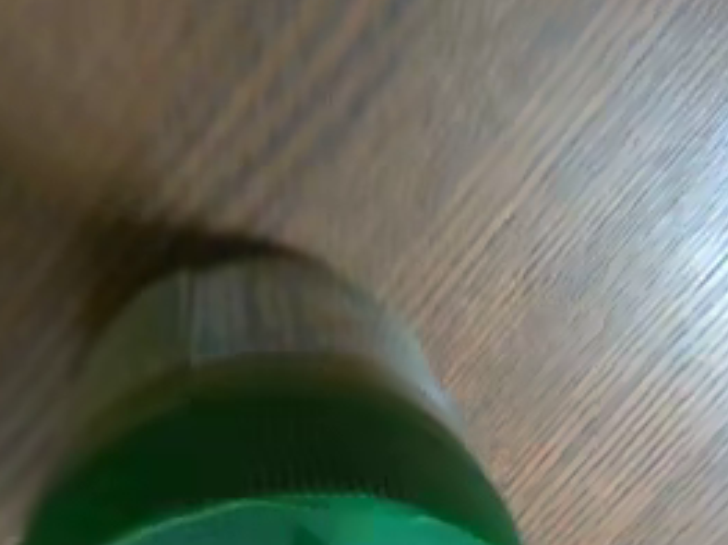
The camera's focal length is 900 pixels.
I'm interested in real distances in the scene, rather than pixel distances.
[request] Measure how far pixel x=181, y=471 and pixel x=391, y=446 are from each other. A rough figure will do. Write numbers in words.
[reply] Twenty-two millimetres.
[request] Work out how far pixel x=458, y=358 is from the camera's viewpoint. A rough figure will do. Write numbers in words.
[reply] One hundred seventy-six millimetres.
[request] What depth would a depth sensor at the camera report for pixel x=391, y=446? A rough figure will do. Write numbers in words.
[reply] Ninety-three millimetres.
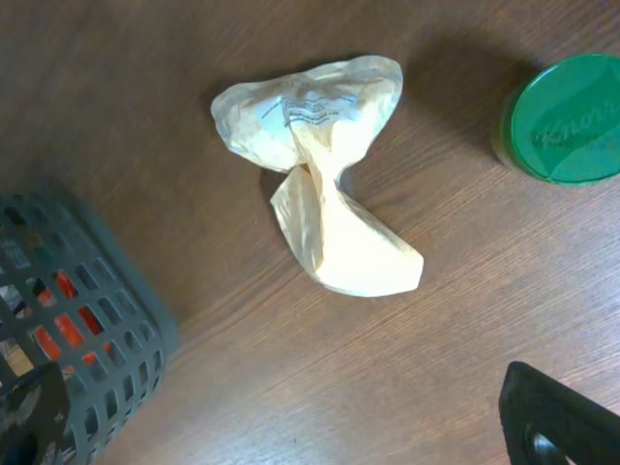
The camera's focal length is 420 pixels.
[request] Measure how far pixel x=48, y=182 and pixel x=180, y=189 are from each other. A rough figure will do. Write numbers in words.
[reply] One hundred sixty-two millimetres.
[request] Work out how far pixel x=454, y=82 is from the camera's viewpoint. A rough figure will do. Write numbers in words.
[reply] Three hundred nine millimetres.
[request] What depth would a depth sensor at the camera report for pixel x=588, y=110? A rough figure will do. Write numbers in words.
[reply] Two hundred twenty millimetres.
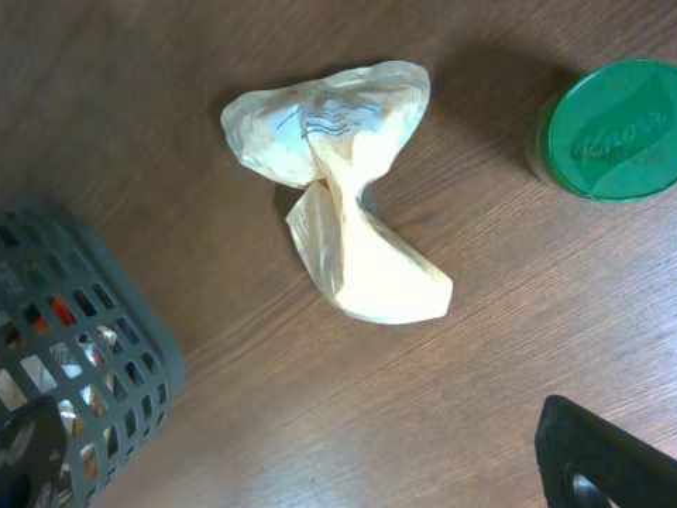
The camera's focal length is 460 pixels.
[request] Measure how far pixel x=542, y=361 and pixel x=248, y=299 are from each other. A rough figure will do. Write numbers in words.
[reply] Two hundred thirty-two millimetres.
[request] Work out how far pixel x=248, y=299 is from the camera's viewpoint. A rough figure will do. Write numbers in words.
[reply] Three hundred eighty-nine millimetres.
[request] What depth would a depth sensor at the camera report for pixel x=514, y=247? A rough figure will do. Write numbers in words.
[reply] Three hundred twenty-eight millimetres.
